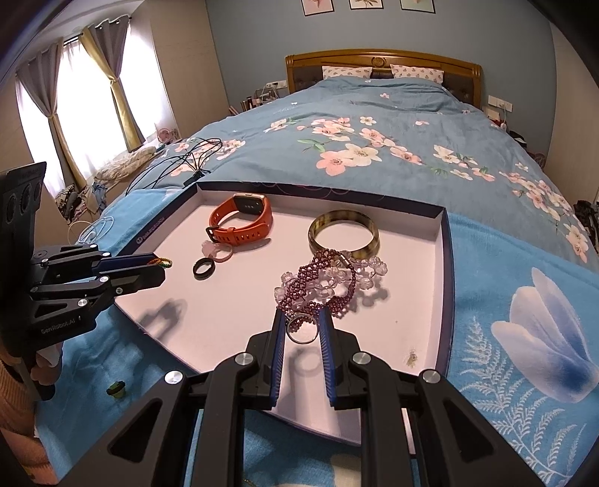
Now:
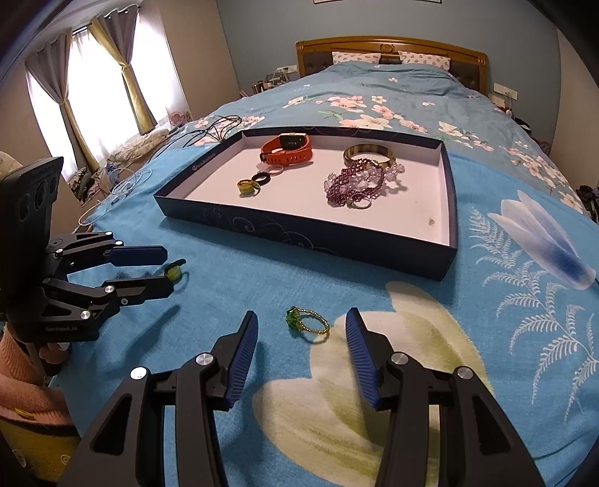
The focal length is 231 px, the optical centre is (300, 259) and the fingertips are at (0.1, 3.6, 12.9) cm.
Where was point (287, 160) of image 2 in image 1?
[237, 239]
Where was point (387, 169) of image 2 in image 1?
[363, 265]
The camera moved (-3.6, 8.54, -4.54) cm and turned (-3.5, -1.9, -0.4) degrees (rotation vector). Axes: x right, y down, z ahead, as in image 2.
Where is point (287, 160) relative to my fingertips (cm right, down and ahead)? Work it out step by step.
Match in image 1: (237, 239)
Lens distortion: too large to triangulate
Estimated depth: about 25.5 cm
Right of the camera: about -1.6 cm
Down from the camera: about -11.8 cm
Offset = (right, down, depth) - fingertips = (-1.6, -11.8, 25.5) - (0.1, 3.6, 12.9) = (-1.7, -15.4, 12.6) cm
Between the fingers? no
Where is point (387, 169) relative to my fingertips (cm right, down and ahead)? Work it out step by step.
Match in image 1: (363, 265)
Lens distortion: too large to triangulate
Estimated depth: about 21.0 cm
Right of the camera: about 8.9 cm
Down from the camera: about -9.1 cm
Offset = (right, down, depth) - fingertips = (8.9, -9.1, 21.0) - (0.1, 3.6, 12.9) = (8.8, -12.7, 8.1) cm
Between the fingers? no
